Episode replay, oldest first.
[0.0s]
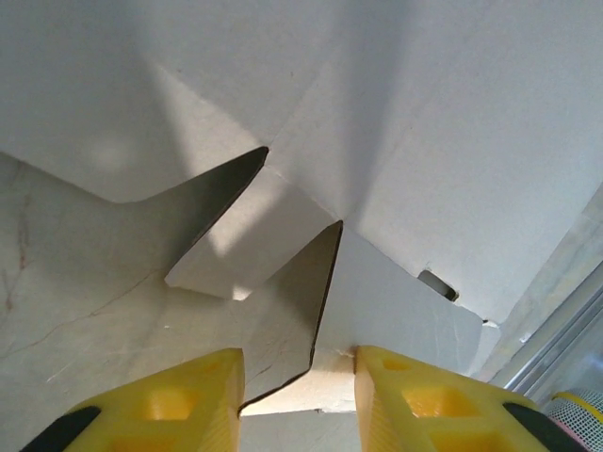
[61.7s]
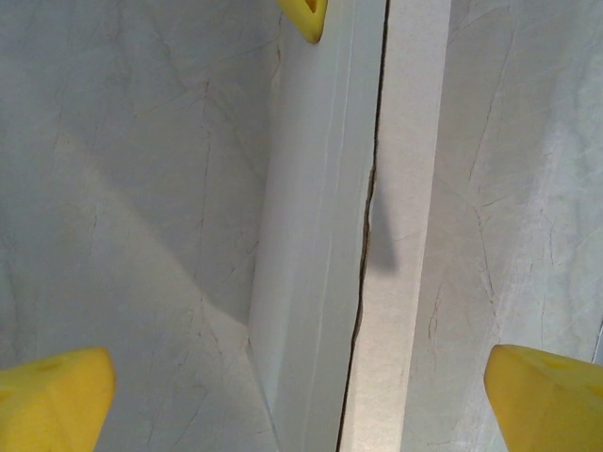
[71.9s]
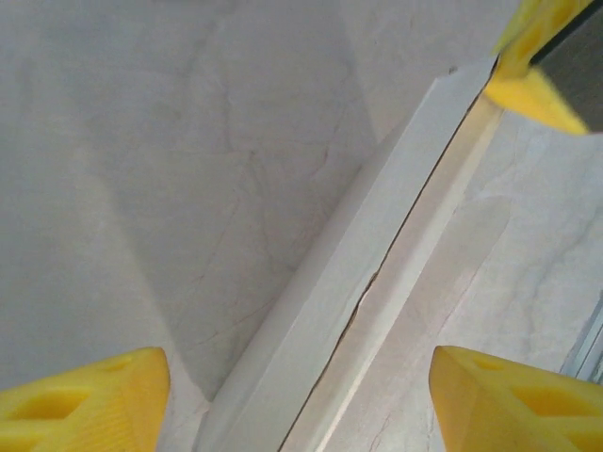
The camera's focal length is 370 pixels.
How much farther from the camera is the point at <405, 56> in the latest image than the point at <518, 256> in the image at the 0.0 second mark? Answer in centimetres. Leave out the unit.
12.9
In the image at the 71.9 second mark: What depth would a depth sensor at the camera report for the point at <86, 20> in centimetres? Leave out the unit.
27.6
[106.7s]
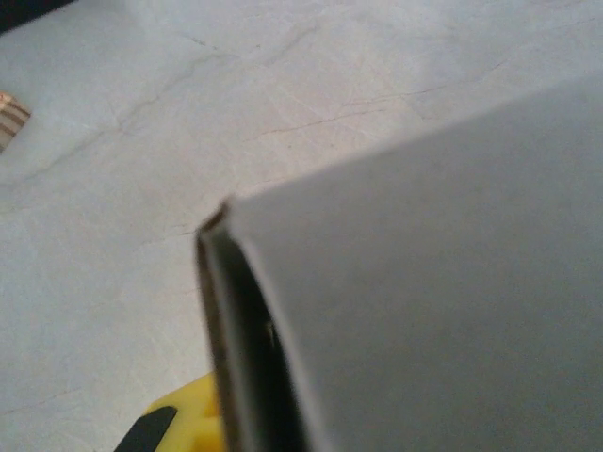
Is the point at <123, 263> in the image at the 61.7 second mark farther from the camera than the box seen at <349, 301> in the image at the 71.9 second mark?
yep
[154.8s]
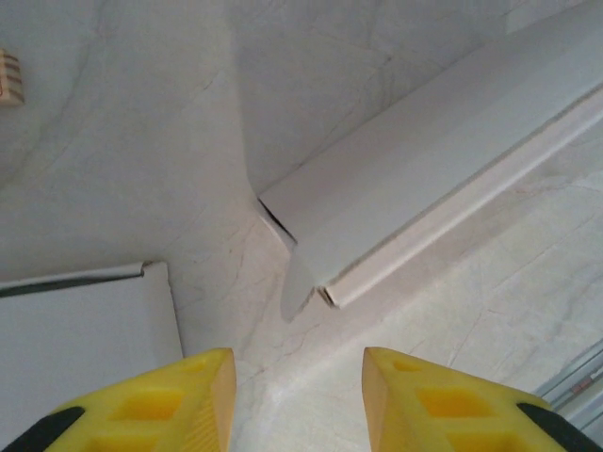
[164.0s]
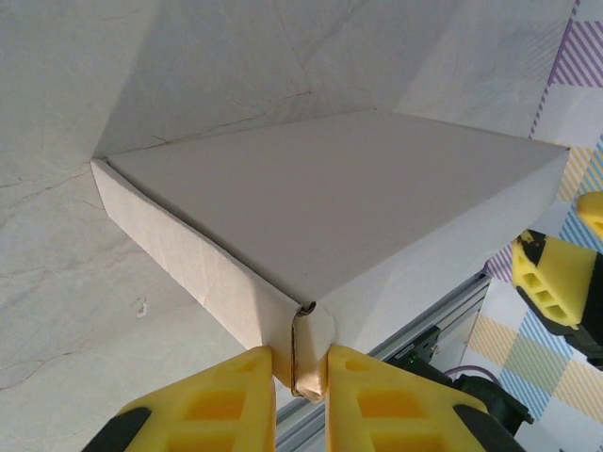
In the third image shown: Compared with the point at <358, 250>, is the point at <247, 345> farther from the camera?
yep
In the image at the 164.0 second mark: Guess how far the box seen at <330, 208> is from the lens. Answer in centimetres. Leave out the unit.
11.5
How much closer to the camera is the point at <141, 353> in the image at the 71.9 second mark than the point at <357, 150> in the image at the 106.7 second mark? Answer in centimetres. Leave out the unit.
9.7
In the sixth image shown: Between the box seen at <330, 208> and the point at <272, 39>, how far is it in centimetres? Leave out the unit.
12.6
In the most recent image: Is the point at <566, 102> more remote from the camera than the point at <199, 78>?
yep
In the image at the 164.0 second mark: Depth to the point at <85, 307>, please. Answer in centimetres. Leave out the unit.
17.8
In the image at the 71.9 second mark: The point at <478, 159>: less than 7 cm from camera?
nope
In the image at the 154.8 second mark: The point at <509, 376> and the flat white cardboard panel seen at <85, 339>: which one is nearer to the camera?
flat white cardboard panel seen at <85, 339>
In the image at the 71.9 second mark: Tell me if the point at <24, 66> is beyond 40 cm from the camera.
nope
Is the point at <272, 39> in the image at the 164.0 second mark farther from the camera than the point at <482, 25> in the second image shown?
nope
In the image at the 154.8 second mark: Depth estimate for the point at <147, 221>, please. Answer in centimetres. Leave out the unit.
24.5
